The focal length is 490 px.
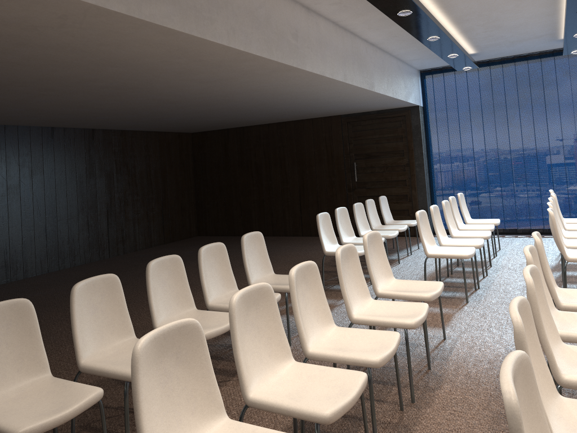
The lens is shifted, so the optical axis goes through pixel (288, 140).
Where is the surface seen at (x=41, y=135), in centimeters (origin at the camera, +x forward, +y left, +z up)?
(839, 419, 8)

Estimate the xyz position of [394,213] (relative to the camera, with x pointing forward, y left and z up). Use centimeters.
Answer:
(953, -204, -141)

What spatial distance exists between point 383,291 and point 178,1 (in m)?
2.61

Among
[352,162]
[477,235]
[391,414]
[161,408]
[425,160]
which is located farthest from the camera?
[352,162]

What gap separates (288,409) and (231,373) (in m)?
1.69

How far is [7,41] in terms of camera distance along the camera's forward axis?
132 inches

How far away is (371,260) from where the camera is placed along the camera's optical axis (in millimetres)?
4005

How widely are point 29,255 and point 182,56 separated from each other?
18.7 feet

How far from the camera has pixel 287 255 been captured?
829cm

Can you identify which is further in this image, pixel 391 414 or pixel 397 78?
pixel 397 78

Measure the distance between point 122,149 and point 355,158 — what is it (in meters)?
4.68

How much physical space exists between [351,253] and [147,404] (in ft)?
6.74

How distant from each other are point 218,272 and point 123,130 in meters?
6.65

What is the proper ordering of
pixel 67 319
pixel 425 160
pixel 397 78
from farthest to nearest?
pixel 425 160
pixel 397 78
pixel 67 319

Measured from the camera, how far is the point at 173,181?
11.1 m

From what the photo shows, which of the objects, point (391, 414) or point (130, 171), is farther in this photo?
point (130, 171)

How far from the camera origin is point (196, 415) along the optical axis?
1943mm

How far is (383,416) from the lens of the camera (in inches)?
113

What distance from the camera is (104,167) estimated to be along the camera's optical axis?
949 cm

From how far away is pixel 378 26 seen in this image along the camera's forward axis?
620 cm

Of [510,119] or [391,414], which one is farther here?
[510,119]

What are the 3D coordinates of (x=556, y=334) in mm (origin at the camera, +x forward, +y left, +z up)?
(2520, -1367, -989)

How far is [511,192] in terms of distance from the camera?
8.73 meters
